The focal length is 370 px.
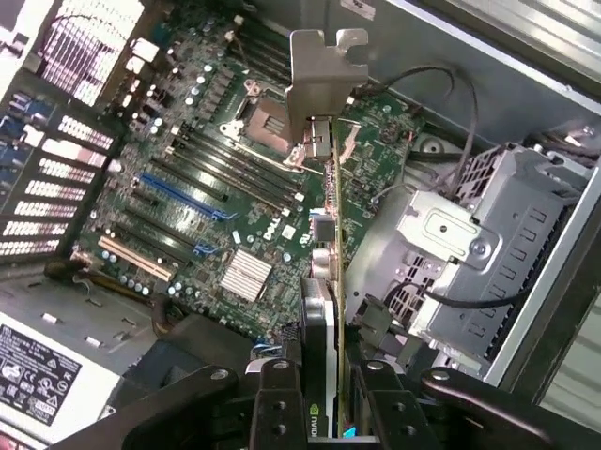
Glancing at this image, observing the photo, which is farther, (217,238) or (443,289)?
(217,238)

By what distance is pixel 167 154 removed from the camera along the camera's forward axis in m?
0.403

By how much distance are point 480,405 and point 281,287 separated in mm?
321

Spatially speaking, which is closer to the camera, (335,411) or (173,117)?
(335,411)

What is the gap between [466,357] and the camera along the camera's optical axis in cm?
26.9

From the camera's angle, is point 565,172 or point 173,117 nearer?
point 565,172

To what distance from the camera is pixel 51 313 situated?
0.961ft

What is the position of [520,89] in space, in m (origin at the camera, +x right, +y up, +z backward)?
(0.172, 0.109, -0.285)

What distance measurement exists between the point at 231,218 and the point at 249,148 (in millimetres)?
79

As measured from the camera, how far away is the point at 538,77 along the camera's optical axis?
264mm

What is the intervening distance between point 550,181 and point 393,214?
15.3 centimetres

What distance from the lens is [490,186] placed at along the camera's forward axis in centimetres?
32.4

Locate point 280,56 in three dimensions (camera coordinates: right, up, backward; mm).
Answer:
(-21, 189, -401)

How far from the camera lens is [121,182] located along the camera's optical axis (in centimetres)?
40.5

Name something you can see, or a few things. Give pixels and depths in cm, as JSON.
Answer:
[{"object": "gpu", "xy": [324, 281], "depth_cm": 15.7}, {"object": "green motherboard", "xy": [208, 187], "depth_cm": 39.8}]

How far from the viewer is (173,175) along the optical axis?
0.402m

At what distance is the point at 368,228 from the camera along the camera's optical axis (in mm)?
403

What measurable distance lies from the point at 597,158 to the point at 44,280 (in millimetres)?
479
